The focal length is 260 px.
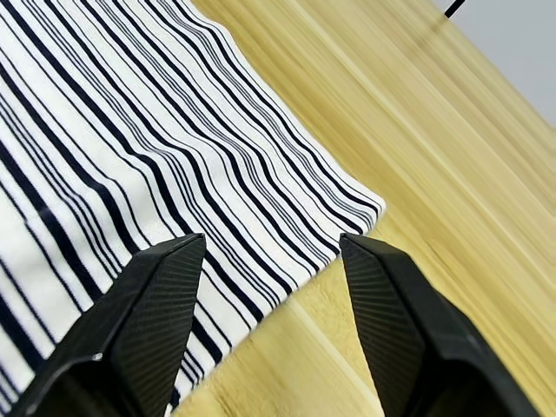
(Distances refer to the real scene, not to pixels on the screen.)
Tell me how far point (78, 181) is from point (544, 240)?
1.321 ft

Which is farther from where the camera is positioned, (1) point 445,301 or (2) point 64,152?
(2) point 64,152

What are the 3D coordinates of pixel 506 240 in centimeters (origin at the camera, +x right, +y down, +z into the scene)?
(20.6, 1.5, 23.7)

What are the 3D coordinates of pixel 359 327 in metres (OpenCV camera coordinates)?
(0.032, 0.040, 0.102)

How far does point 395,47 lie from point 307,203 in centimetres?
31.9

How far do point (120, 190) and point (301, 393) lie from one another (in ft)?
0.391

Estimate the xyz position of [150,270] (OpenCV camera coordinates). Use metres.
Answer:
(-0.032, 0.012, 0.066)

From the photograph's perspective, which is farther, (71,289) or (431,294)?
(71,289)

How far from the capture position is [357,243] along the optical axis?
88 millimetres

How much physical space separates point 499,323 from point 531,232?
0.153 metres

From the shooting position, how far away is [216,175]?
146mm

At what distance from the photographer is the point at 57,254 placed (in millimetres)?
98

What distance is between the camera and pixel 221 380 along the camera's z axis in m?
0.106

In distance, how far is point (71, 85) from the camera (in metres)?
0.140

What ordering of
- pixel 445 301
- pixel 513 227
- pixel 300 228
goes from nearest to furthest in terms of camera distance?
1. pixel 445 301
2. pixel 300 228
3. pixel 513 227

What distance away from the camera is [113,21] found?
6.90 inches

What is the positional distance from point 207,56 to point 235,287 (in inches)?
6.71

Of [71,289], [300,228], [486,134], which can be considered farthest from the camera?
[486,134]

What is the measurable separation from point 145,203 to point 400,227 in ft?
0.522

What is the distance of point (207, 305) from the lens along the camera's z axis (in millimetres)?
115

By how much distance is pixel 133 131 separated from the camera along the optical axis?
0.141 m

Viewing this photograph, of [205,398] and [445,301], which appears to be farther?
[205,398]

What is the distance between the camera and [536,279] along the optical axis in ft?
0.751
